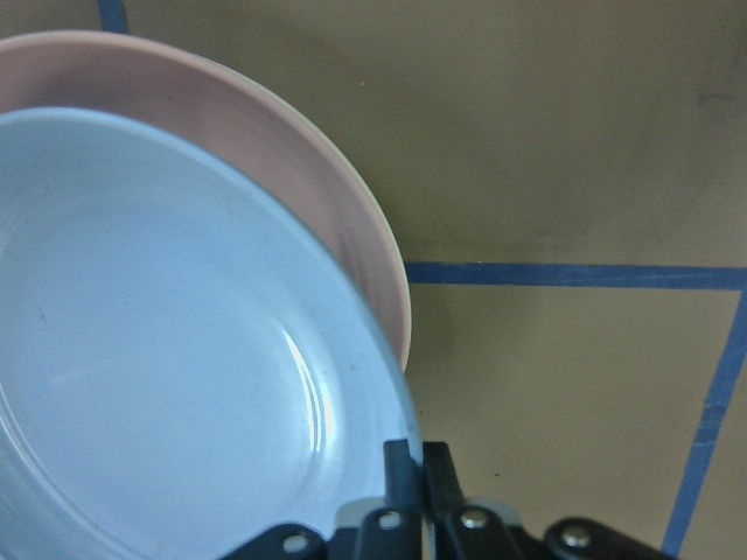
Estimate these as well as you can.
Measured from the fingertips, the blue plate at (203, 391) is 8 centimeters away.
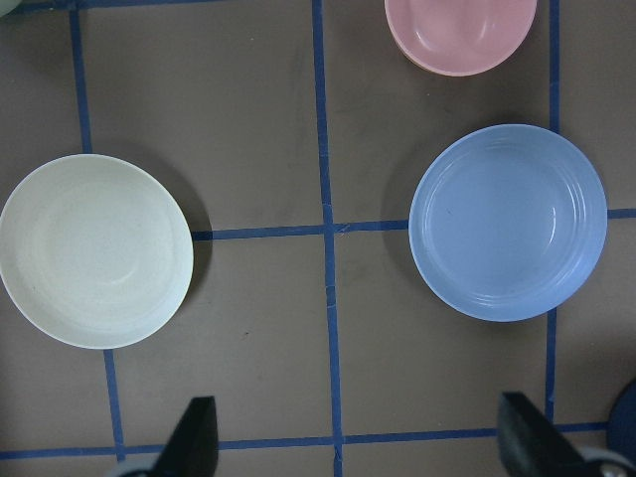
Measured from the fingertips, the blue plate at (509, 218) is 38 centimeters away.
